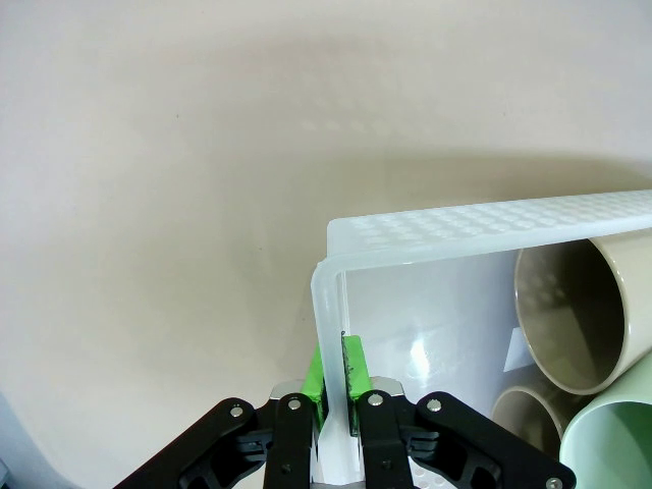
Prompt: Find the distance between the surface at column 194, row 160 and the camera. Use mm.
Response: About 198 mm.

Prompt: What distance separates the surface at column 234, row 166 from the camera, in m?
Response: It's about 0.198 m away.

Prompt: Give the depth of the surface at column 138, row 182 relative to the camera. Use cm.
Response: 20.4 cm.

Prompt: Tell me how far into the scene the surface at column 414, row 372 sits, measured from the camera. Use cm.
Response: Around 22.7 cm.

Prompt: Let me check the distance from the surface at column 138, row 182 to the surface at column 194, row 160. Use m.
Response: Looks like 0.042 m.

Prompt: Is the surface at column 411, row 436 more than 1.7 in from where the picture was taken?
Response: Yes

